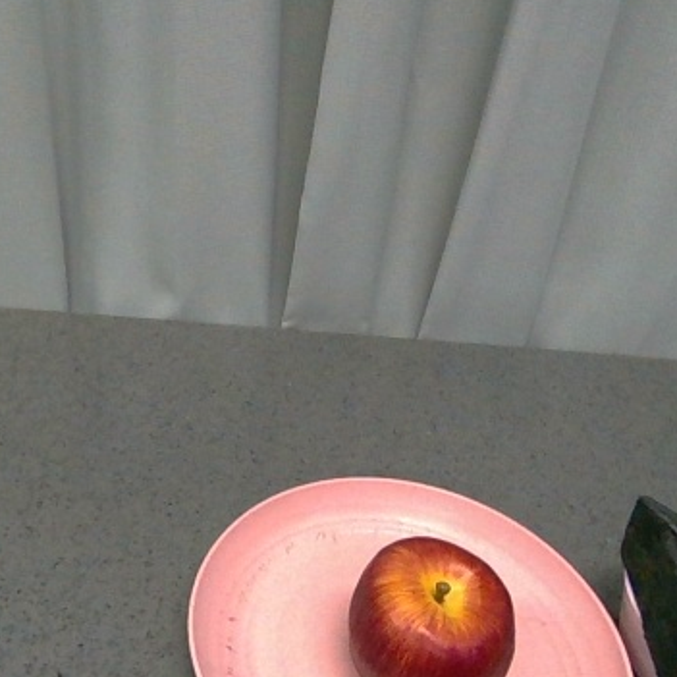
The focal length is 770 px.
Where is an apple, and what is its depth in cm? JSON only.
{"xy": [433, 631], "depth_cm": 34.4}
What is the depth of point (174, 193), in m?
0.656
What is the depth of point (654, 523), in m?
0.093
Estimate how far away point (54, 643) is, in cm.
41.4
